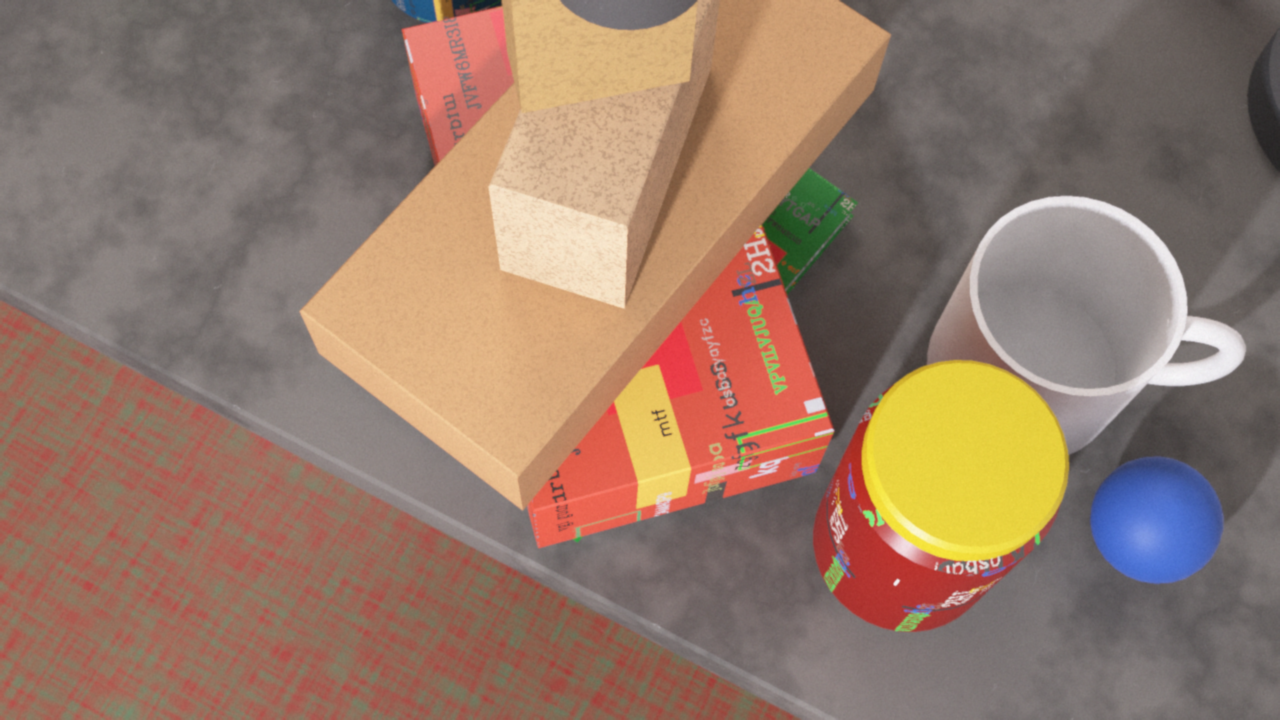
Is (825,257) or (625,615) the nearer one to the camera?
(625,615)

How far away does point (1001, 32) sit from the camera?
778 mm

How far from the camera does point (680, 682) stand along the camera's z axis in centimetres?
152.3

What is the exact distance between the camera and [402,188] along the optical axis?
73.8cm

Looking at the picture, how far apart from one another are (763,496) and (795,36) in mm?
201

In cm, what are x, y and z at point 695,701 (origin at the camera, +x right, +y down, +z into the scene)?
(5.5, 33.6, 151.7)

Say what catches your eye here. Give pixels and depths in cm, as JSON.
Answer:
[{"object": "mug", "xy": [1078, 312], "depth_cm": 71.9}, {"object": "box", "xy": [552, 346], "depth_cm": 58.3}]

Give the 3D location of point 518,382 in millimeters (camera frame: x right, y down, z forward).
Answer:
(-45, 8, 577)

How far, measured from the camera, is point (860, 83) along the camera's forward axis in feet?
2.119

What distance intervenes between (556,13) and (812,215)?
0.862ft

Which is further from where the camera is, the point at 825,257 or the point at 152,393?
the point at 152,393

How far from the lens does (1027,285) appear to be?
2.374 ft

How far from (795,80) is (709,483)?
0.169 m

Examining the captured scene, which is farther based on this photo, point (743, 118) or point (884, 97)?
point (884, 97)

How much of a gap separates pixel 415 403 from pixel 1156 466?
1.017 ft

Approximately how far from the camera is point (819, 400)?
62.6cm

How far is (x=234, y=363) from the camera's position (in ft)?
2.310

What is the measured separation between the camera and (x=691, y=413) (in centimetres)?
62.3
